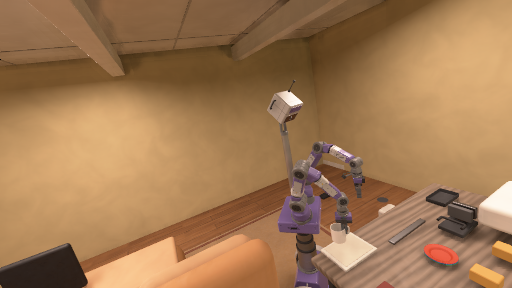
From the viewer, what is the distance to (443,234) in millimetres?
1369

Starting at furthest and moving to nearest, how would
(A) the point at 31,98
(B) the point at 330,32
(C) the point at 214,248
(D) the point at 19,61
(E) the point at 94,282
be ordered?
(B) the point at 330,32, (A) the point at 31,98, (D) the point at 19,61, (E) the point at 94,282, (C) the point at 214,248

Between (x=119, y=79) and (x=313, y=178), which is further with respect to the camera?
(x=119, y=79)

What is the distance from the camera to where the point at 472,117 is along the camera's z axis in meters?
2.366

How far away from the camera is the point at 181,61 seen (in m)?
3.263

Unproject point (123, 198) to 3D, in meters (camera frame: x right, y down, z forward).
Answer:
(-1.987, 0.817, 3.177)

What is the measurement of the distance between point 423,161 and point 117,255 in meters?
4.522

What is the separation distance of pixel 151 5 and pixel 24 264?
2.309 meters

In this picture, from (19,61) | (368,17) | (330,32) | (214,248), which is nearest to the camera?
(214,248)

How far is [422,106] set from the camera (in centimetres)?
277.2

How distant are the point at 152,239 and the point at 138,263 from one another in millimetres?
1248

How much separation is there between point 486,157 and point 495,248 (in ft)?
6.033

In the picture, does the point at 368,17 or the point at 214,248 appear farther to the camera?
the point at 368,17

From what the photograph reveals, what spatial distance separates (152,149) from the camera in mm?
3257

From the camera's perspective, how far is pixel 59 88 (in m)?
2.689

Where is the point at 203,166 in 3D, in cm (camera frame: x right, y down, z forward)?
(-90.3, 38.7, 364.3)

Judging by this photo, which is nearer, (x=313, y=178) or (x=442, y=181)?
(x=313, y=178)

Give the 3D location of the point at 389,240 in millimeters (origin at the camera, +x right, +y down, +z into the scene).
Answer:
(871, 630, 1383)

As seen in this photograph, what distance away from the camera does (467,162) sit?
2.515 metres

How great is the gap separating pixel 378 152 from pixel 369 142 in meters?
0.217

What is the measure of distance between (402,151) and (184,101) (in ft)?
11.225

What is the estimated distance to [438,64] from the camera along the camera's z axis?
98.63 inches

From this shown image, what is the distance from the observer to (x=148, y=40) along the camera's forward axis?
256.0cm
